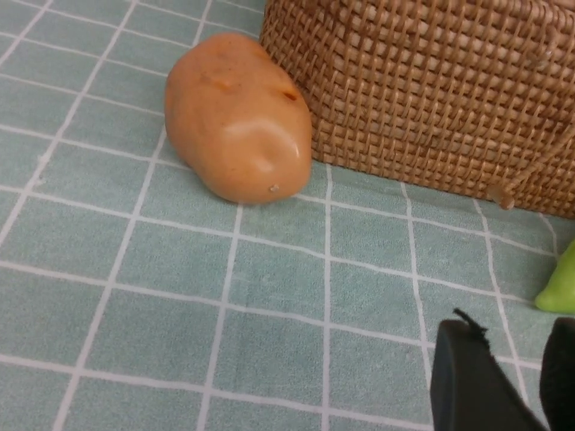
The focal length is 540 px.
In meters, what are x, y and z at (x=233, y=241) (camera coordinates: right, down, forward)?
(-0.027, 0.013, 0.275)

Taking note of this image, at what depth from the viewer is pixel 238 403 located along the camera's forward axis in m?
0.215

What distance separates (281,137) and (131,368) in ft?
0.414

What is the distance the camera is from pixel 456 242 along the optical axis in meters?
0.326

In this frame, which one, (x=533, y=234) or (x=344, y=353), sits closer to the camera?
(x=344, y=353)

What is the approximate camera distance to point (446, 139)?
30.2cm

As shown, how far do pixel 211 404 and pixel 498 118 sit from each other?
8.16 inches

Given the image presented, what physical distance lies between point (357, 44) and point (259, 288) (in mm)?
130

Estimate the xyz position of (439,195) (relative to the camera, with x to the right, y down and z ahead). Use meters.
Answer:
(0.099, -0.013, 0.350)

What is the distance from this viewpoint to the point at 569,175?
12.43 inches

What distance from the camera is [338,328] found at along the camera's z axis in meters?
0.256

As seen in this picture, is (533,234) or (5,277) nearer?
(5,277)

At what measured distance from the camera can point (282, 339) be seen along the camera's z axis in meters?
0.242

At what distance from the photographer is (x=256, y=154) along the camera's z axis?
266 millimetres

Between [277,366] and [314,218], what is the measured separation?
9.7 centimetres

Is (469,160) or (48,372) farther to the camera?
(469,160)

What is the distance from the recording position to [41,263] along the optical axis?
0.236 meters

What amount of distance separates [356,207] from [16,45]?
231 millimetres

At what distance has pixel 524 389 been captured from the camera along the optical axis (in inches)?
10.26

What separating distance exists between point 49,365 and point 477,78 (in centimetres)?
23.3

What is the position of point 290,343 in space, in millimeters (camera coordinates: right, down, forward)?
(1, 57, 242)
